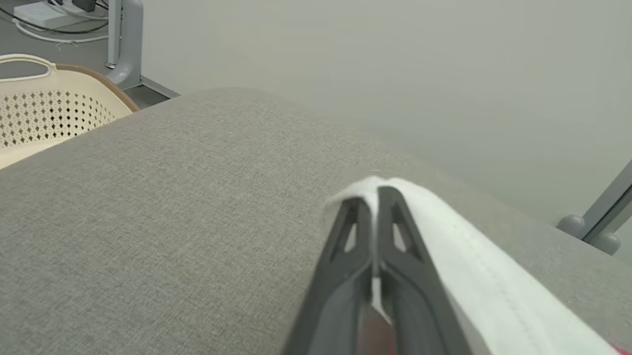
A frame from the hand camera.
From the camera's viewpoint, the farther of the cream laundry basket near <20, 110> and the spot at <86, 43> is the spot at <86, 43>.
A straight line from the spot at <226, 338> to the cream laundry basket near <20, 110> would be 29.7 inches long.
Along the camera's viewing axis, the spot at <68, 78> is 30.7 inches out.
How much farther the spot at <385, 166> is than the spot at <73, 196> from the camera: 4.3 inches.
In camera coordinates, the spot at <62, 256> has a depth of 9.2 inches.
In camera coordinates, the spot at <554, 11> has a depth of 21.4 inches.
